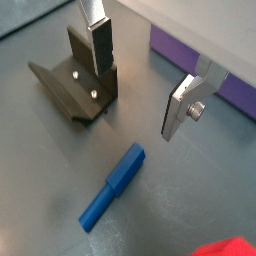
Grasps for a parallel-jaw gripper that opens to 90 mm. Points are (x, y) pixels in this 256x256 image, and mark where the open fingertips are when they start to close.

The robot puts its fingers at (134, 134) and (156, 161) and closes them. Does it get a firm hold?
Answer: No

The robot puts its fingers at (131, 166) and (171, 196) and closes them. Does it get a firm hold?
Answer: No

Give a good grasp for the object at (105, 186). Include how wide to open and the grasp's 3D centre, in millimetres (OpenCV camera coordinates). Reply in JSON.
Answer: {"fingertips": [[103, 172], [126, 203]], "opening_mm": 43, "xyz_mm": [-13, 57, 197]}

